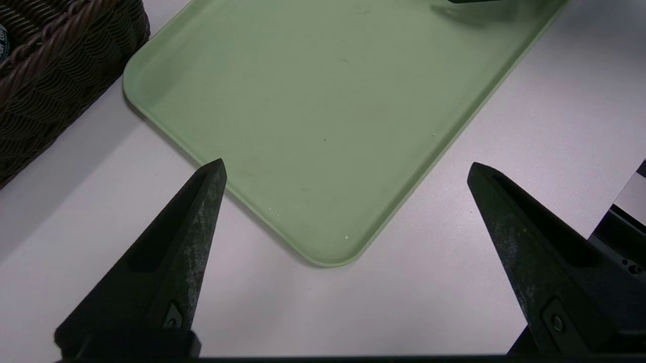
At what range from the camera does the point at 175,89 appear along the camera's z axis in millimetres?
300

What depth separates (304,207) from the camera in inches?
11.00

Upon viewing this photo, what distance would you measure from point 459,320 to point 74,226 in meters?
0.34

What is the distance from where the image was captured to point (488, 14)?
1.027ft

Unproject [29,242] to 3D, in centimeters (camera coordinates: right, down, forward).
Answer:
(-25.1, 5.1, 27.6)

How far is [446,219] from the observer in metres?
0.28

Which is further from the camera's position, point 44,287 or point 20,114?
point 44,287

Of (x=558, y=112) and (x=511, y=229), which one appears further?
(x=558, y=112)

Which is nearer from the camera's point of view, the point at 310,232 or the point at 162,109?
the point at 310,232

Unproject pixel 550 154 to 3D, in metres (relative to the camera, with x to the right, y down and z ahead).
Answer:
(0.204, -0.027, 0.289)

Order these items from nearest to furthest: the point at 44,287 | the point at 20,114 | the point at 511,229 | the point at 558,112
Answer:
the point at 511,229
the point at 20,114
the point at 44,287
the point at 558,112

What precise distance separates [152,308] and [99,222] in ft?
0.87

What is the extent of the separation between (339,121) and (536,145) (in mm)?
179

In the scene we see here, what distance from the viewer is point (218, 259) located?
0.27m

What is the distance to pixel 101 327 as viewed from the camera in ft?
0.20

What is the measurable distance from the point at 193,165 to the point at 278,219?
9.1cm

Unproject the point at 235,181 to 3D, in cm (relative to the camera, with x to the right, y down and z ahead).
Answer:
(-7.5, -0.2, 28.4)

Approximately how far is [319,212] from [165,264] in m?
0.21

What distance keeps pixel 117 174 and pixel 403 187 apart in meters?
0.25

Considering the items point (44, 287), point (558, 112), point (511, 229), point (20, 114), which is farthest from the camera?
point (558, 112)

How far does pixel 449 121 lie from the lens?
29.3 cm

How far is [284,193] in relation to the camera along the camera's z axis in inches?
11.08

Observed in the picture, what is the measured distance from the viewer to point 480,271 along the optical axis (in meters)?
0.27
